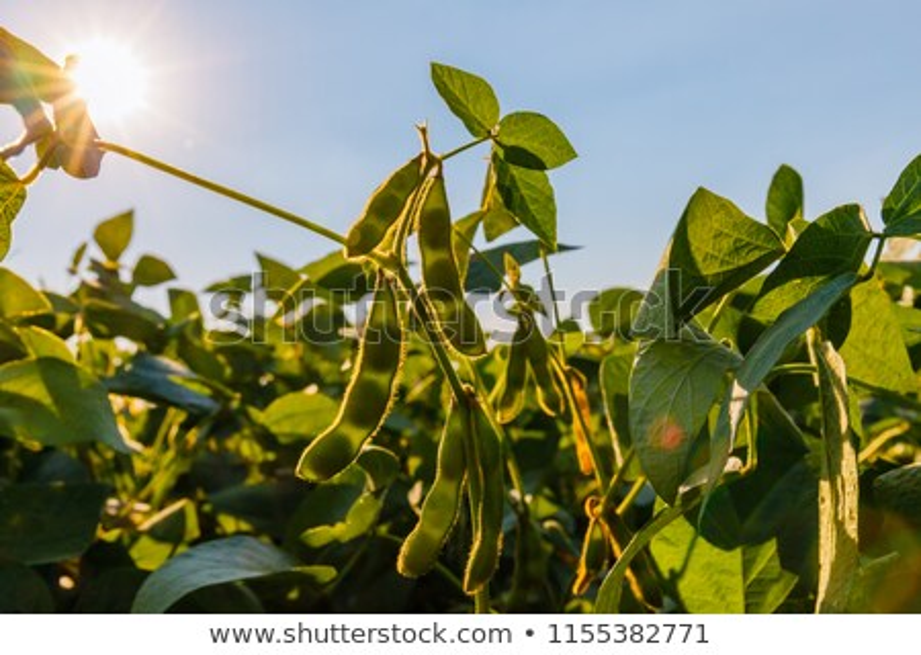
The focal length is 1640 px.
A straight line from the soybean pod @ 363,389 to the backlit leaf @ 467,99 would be 0.084 m long.
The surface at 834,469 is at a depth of 0.344 m.
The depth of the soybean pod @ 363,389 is 0.437 m.
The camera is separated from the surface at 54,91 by 0.411 m.
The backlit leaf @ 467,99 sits 0.447 m from the camera.
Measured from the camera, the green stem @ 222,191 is 0.412 m away.
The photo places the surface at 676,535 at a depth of 0.493 m.
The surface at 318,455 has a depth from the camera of 0.432 m.
